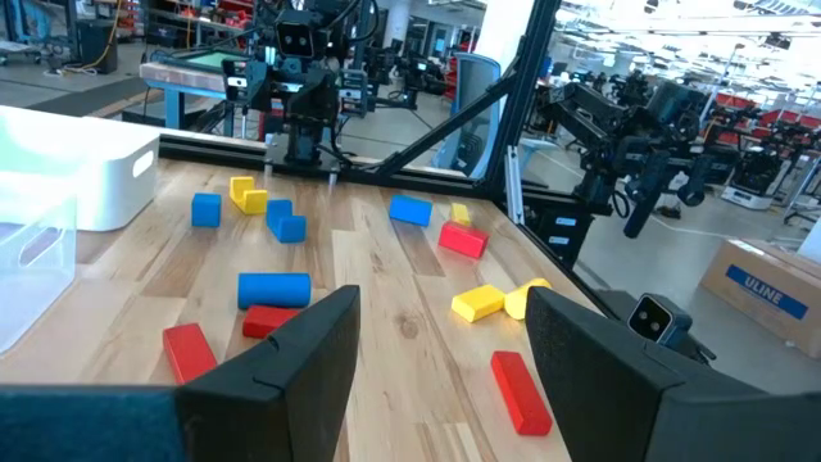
> In the camera's view, would moving the gripper a little to the right bring it sideways nearer to the yellow block at pixel column 480, row 302?
Yes
> Fill the blank with left or right so the sentence is correct for the camera view: 'The gripper is not to the ___ of the red block at pixel column 531, row 419.'
Right
